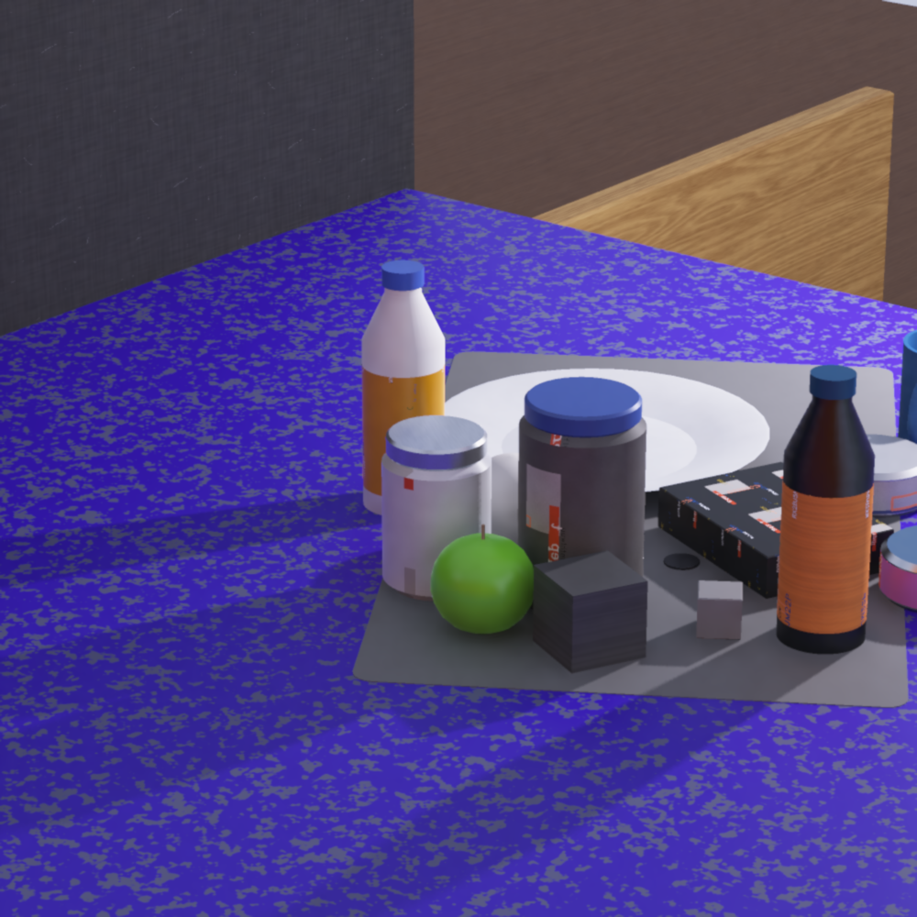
does the camera sit more than 10 feet from the coin near 681,561
Answer:
no
does the camera sit more than 20 feet from the bottle near 398,368
Answer:
no
does the camera sit more than 20 feet from the surface at 774,449
Answer:
no
does the camera sit more than 3 feet from the jar near 581,471
Answer:
yes
does the camera sit more than 4 feet from the surface at 649,713
Answer:
yes
does the camera sit more than 4 feet from the surface at 615,375
Answer:
yes
